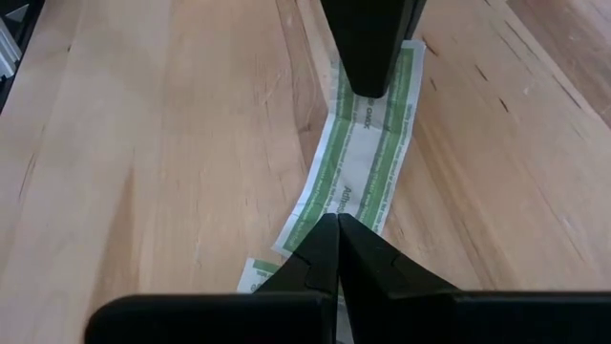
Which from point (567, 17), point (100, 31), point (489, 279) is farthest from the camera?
point (100, 31)

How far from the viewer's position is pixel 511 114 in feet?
0.329

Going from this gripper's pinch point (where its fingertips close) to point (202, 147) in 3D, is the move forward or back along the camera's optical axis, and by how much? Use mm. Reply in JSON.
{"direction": "forward", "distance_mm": 19}

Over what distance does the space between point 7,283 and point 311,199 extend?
130mm

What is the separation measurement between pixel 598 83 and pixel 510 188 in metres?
0.047

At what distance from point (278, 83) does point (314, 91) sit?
17 mm

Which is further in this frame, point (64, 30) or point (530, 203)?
point (64, 30)

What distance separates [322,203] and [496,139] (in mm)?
60

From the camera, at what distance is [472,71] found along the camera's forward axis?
4.34 inches

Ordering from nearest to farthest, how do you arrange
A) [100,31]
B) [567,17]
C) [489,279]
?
[489,279], [567,17], [100,31]

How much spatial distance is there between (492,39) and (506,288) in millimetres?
87

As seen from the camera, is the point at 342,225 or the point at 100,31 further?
the point at 100,31

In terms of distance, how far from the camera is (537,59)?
4.17 inches

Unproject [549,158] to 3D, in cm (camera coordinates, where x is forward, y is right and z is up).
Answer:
(9.2, 7.2, 0.4)

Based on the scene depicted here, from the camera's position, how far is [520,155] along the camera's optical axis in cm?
9.4

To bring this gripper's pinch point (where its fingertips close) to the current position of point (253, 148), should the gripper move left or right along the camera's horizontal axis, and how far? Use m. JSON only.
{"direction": "left", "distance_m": 0.033}

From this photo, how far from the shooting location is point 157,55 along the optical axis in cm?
15.7

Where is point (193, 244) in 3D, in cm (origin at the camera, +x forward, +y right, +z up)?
(11.6, -4.4, -2.7)

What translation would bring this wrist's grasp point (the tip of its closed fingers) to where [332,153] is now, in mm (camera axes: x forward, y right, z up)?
(2, -3, 25)

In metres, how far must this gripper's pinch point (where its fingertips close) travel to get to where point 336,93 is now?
0.050

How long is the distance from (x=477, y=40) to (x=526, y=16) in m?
0.020

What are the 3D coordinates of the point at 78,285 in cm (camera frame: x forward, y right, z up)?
(11.9, -9.1, -4.4)

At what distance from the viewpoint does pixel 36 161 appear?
14.9 cm

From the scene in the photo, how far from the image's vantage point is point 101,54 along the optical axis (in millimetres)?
169

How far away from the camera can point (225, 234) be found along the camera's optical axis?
4.50 inches

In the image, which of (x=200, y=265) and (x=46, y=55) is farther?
(x=46, y=55)

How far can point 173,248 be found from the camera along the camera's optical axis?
0.117 meters
